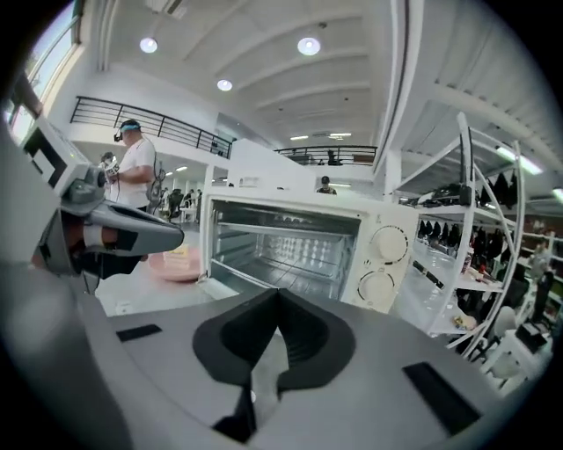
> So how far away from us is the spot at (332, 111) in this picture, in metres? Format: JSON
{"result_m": 4.19}
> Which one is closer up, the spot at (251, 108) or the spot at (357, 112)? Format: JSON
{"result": "spot at (357, 112)"}
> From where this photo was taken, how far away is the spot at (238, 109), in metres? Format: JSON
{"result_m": 4.44}
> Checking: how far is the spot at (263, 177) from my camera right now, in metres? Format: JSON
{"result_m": 4.15}
